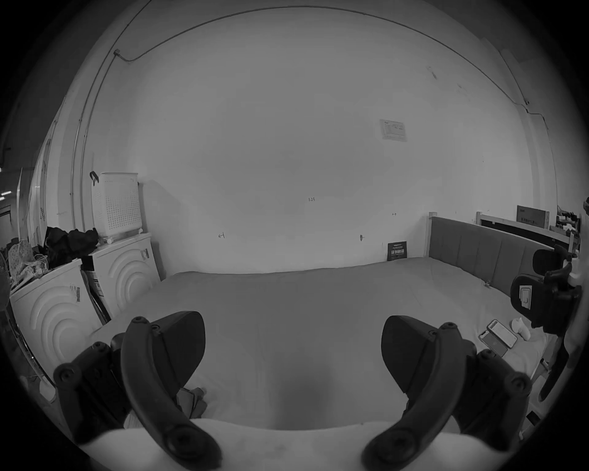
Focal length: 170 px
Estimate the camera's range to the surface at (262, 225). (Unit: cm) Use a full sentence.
Along the camera's viewing axis, the surface at (262, 225) is 113.4 centimetres out.
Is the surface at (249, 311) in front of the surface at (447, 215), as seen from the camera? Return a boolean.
true
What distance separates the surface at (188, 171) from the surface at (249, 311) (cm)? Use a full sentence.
The surface at (188, 171) and the surface at (249, 311) are 103.4 centimetres apart.
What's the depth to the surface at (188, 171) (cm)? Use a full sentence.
From the viewpoint of this photo, the surface at (188, 171) is 104.8 centimetres away.
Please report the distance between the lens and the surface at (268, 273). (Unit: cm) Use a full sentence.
Looking through the camera, the surface at (268, 273) is about 119.3 centimetres away.
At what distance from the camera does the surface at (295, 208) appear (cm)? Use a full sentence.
The photo places the surface at (295, 208) at a depth of 111.5 centimetres.
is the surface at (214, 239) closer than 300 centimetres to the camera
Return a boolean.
true
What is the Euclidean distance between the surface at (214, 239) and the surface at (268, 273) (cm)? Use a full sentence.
A straight line from the surface at (214, 239) to the surface at (268, 273) would be 45.2 centimetres long.
